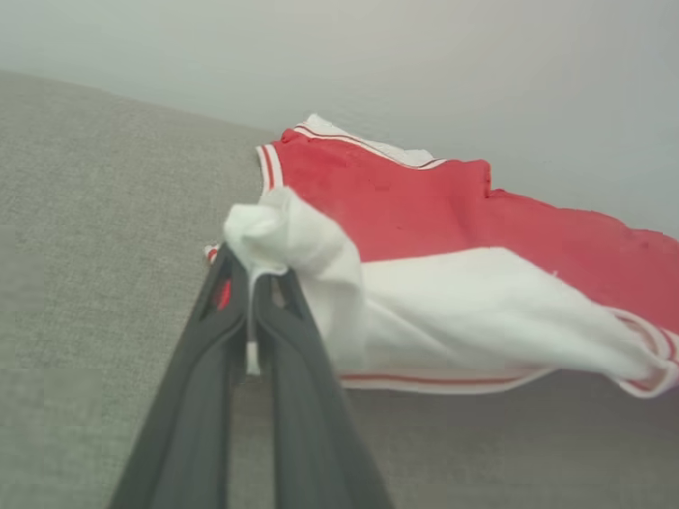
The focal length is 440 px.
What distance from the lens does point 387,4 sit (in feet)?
1.598

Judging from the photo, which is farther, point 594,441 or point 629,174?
point 629,174

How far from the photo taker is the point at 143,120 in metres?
0.343

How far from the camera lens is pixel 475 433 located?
0.231 metres

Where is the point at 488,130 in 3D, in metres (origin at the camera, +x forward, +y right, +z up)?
(0.614, 0.198, 0.167)

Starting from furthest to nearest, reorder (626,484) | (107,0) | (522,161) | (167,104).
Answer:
(522,161) → (167,104) → (107,0) → (626,484)

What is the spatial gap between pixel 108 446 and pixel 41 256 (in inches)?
4.12

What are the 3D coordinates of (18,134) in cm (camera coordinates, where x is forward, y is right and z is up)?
(26.8, -22.0, 8.2)

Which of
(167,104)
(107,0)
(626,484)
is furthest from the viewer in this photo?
(167,104)

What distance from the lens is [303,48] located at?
0.507 meters

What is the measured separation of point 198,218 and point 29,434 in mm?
147

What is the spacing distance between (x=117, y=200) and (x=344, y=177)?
0.602 feet

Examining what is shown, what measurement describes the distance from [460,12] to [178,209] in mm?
417

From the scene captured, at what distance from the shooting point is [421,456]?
0.212 meters

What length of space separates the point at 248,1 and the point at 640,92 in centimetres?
51.0

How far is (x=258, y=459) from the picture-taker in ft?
0.590

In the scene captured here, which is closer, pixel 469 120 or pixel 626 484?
pixel 626 484

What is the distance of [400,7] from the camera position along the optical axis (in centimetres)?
49.1

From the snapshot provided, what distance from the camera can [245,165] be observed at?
1.106 ft

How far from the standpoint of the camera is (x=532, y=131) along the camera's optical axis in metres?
0.622

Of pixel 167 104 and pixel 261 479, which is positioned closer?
pixel 261 479

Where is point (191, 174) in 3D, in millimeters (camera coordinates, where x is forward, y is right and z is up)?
(301, -105, 58)

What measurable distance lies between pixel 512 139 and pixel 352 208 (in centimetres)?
38.7
